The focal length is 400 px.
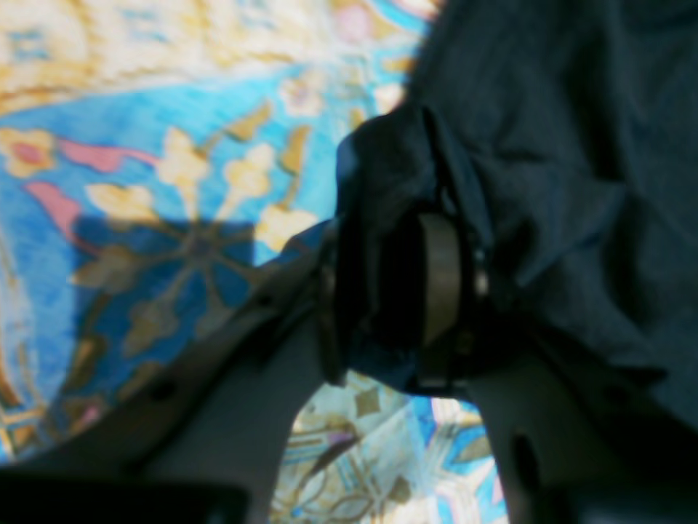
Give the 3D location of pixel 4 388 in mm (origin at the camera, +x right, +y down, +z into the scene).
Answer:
(-86, 32, 110)

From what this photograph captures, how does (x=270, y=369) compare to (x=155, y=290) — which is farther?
(x=155, y=290)

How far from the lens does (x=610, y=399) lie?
5.5 centimetres

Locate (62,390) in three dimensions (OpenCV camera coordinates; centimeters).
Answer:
(-7.3, 3.3, 11.1)

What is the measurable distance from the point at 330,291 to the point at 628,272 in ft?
0.346

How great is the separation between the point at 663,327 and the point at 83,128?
0.607 feet

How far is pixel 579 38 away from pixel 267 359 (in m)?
0.132

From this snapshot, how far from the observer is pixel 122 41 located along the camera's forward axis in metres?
0.112

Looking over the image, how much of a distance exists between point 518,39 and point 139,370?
14.5cm

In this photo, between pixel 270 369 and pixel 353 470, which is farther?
pixel 353 470

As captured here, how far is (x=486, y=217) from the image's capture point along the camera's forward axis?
4.52 inches

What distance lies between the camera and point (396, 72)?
119 millimetres

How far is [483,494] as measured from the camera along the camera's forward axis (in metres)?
0.126

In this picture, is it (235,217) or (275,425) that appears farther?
(235,217)

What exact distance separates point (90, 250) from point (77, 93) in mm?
40

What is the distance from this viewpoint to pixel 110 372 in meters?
0.112

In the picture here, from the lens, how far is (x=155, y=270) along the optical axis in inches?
4.46

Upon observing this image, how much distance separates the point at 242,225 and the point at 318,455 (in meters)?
0.071

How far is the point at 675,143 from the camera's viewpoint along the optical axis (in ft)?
0.411

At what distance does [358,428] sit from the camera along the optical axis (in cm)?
12.0

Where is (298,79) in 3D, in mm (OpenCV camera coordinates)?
(-14, -52, 116)
